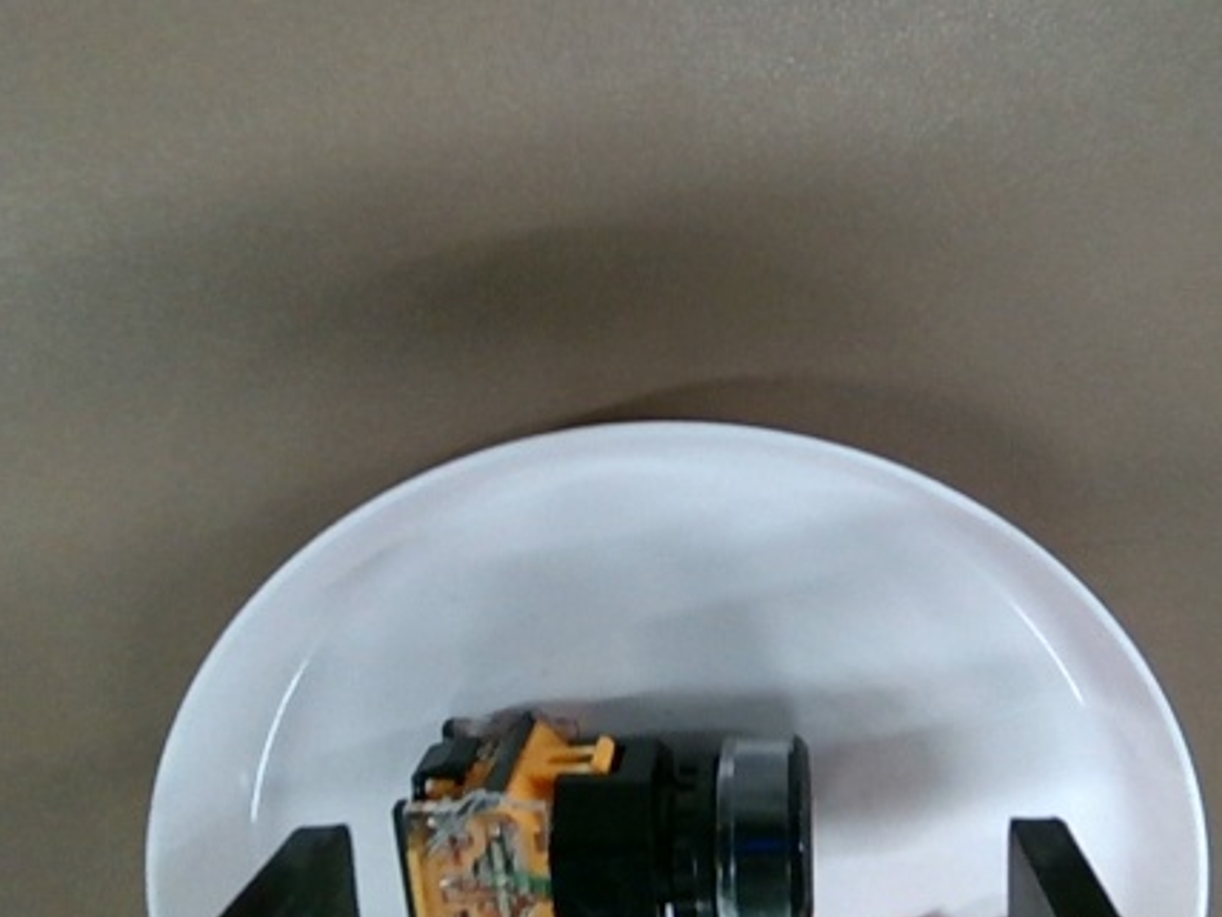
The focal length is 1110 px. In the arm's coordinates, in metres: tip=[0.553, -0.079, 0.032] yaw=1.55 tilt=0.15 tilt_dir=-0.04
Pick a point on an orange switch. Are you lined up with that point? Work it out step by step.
Orange switch: pixel (609, 852)
Spot straight below the gripper: (694, 706)
Gap right in the picture ≈ -0.013 m
Gap up in the picture ≈ -0.012 m
Picture right, in the arm's axes = (cos(yaw), sin(yaw)) = (cos(1.55), sin(1.55)) = (0.021, 1.000)
Picture up, in the arm's axes = (-sin(yaw), cos(yaw)) = (-1.000, 0.021)
Move = gap right × picture right + gap up × picture up = -0.013 × (0.021, 1.000) + (-0.012) × (-1.000, 0.021) = (0.012, -0.013) m
Goal = tip + move = (0.553, -0.079) + (0.012, -0.013) = (0.565, -0.092) m
Distance to move = √(0.012² + (-0.013)²) = 0.018 m
Lined up (within 0.02 m)? 0.018 < 0.02, so yes
